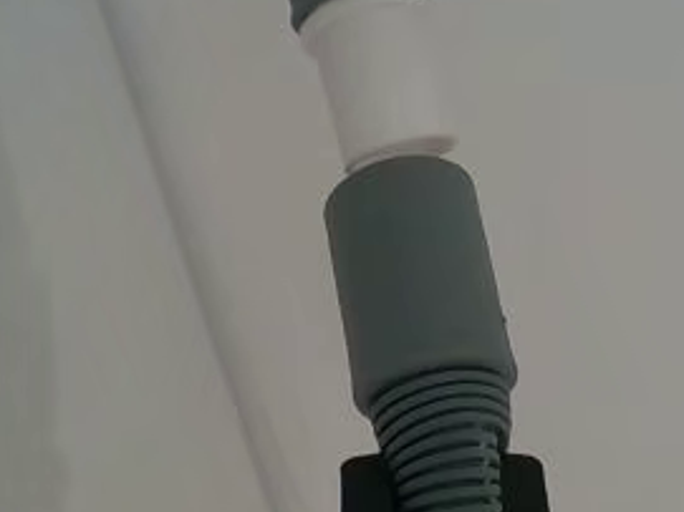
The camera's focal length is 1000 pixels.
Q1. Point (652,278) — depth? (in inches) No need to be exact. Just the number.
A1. 17

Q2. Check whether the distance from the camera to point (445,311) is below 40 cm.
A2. yes

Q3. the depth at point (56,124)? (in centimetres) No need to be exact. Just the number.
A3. 33

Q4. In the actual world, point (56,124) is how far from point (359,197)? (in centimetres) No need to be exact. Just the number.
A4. 19

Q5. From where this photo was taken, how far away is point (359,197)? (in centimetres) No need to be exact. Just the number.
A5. 17

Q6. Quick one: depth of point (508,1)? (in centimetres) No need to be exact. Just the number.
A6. 47

